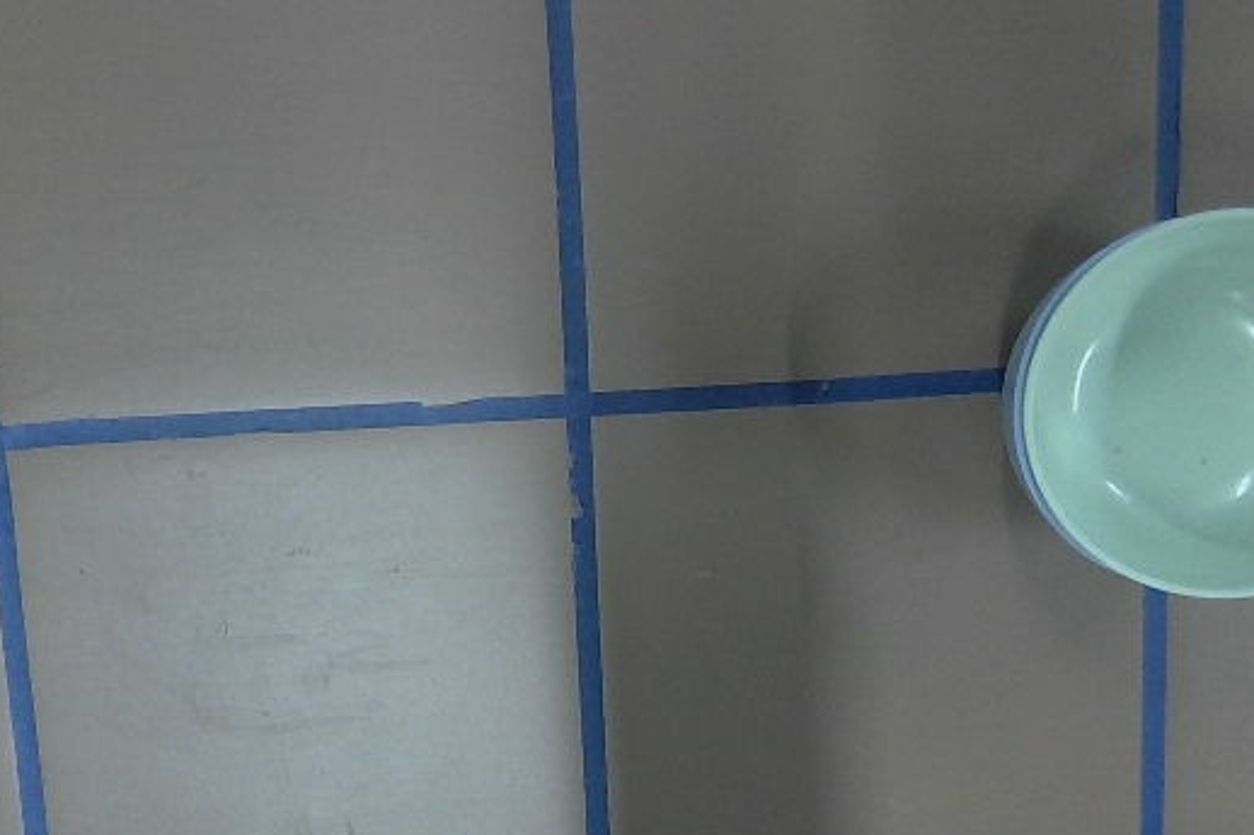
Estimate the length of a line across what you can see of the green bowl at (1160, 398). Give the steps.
Real span ~ 13.3 cm
Opposite edges: (1162, 223), (1162, 586)
Span in the image = 586 - 223 = 363 px
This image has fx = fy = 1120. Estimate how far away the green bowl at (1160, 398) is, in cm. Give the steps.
Distance from the camera = focal length * real span / span in the image = 1120 * 13.3 / 363 = 41.0 cm
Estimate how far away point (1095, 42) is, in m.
0.445
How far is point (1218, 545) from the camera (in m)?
0.437
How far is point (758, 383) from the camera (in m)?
0.462
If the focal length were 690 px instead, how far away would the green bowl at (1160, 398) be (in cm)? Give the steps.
Distance from the camera = focal length * real span / span in the image = 690 * 13.3 / 363 = 25.3 cm
